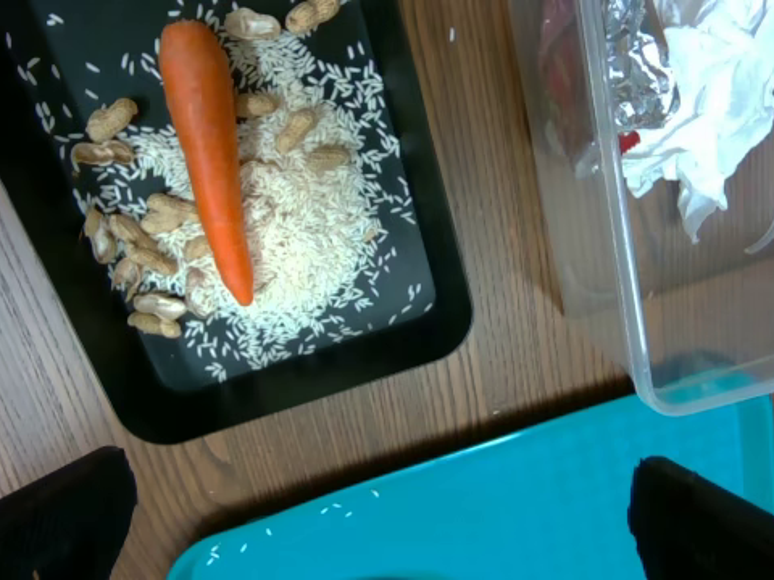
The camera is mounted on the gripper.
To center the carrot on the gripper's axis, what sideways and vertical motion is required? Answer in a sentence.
Move 3.3 in left and 2.4 in up.
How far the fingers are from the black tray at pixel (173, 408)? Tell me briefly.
9.0 in, roughly.
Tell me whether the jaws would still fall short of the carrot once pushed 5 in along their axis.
yes
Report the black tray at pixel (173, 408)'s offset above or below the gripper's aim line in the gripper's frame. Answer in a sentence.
Move 4.5 in down.
